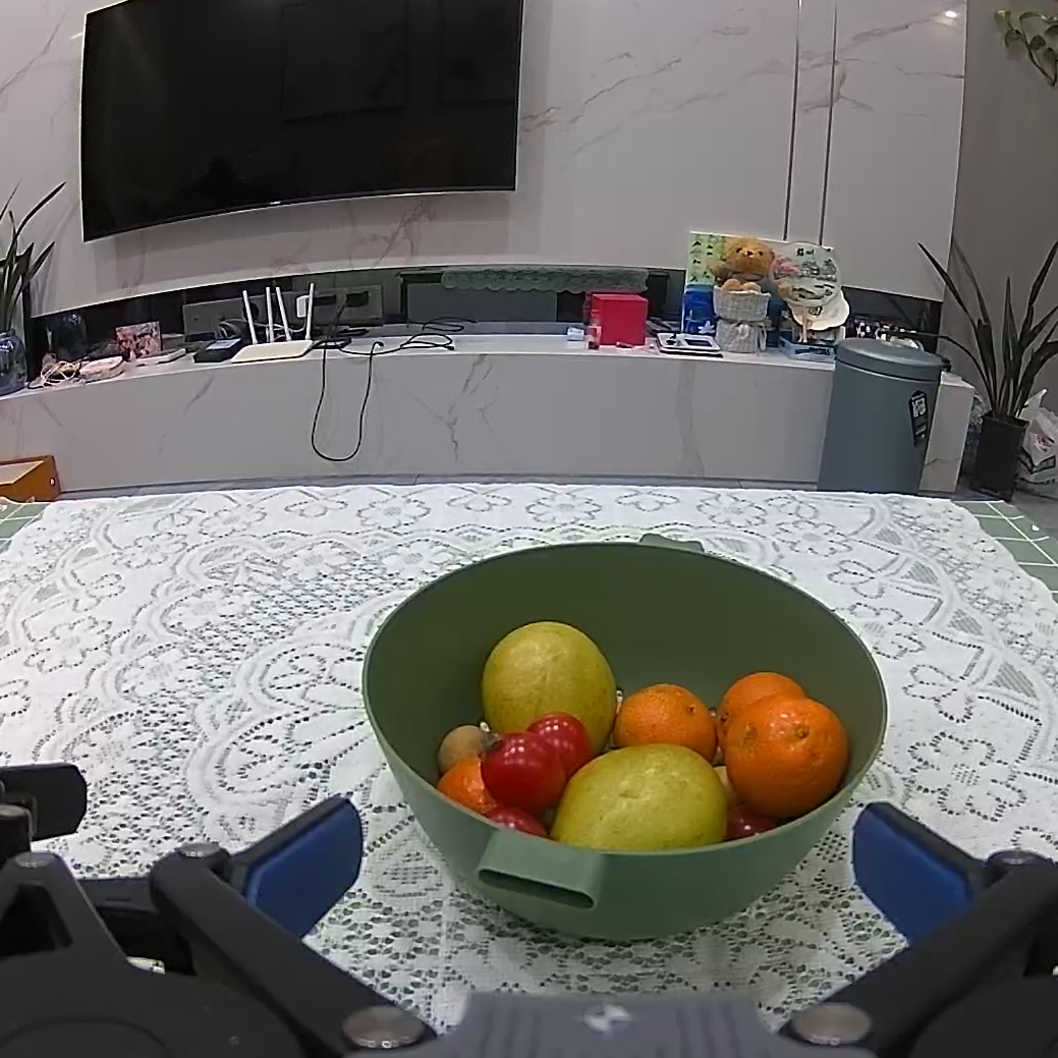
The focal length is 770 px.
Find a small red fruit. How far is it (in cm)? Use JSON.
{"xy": [521, 774], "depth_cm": 25.6}
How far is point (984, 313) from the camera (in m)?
1.768
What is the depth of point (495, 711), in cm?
31.4
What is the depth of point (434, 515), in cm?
58.8
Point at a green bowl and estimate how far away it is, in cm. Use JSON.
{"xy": [674, 613], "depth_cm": 36.3}
